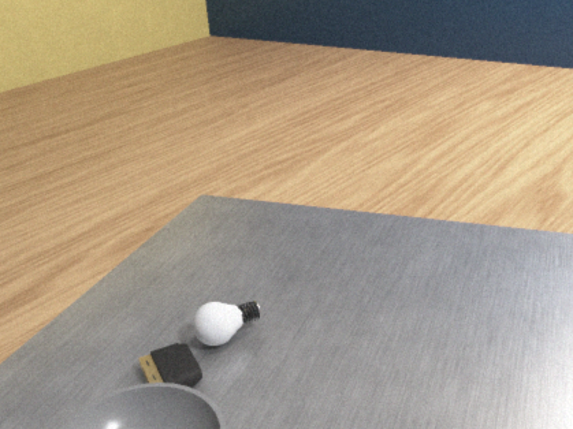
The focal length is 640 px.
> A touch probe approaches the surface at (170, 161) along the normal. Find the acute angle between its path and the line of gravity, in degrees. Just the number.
0
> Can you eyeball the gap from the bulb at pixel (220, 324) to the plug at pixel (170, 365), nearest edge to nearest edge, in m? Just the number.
0.008
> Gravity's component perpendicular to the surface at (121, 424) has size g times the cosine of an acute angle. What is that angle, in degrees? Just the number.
43
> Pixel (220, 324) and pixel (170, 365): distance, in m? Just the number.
0.041
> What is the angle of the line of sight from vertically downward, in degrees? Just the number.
64
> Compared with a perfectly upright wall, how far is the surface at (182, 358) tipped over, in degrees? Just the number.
87
